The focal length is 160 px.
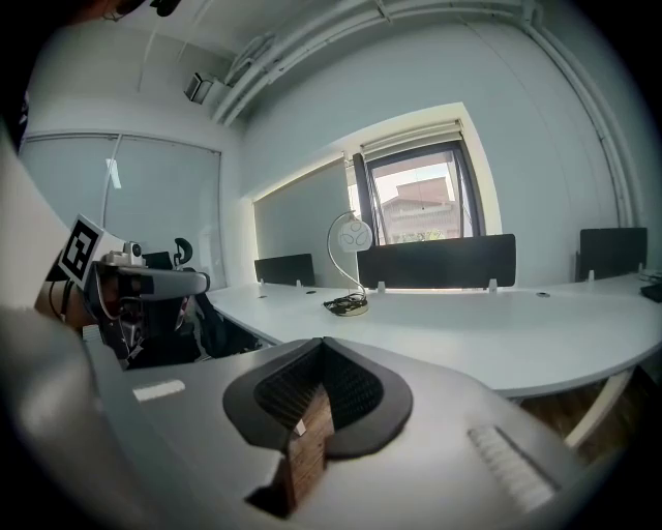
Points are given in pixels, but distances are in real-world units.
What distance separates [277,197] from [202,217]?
2.695 ft

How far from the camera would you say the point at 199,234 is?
1283 millimetres

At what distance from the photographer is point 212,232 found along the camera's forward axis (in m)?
1.390

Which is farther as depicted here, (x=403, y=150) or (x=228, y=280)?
(x=228, y=280)

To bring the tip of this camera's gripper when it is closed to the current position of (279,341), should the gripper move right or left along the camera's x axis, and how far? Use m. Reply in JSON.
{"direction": "left", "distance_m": 0.147}

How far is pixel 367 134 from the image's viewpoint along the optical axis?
83.7 cm

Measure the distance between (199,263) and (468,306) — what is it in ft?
6.540

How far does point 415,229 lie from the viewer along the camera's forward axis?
3.303 feet

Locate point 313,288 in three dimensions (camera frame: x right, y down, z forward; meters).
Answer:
(-0.117, 0.175, 1.076)

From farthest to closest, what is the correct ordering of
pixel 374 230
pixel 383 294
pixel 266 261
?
pixel 266 261 > pixel 374 230 > pixel 383 294

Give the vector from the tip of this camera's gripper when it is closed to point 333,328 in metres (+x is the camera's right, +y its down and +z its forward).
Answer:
(0.016, 0.161, 0.381)

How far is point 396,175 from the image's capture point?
3.339 feet

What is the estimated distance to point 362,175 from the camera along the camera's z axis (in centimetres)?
107.2

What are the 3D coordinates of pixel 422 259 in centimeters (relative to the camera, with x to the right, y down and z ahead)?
(43.2, -1.8, 67.5)

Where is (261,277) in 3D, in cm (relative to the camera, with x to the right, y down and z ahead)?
(-68.4, 14.5, 146.1)

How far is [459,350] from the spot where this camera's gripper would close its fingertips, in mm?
372

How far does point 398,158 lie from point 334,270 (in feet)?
3.166

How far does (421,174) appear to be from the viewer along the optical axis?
3.035 feet

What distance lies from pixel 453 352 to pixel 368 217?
0.982m

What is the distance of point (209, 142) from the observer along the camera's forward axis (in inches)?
48.82

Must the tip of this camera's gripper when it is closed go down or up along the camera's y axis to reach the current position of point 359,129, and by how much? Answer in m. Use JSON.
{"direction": "up", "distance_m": 0.888}

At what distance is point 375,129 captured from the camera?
791 millimetres

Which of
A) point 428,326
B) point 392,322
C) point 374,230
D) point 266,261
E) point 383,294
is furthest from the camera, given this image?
point 266,261

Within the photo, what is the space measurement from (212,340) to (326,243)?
1084 millimetres

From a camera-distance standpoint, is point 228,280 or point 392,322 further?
point 228,280

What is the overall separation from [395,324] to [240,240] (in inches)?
68.24

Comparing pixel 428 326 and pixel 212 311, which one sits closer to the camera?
pixel 428 326
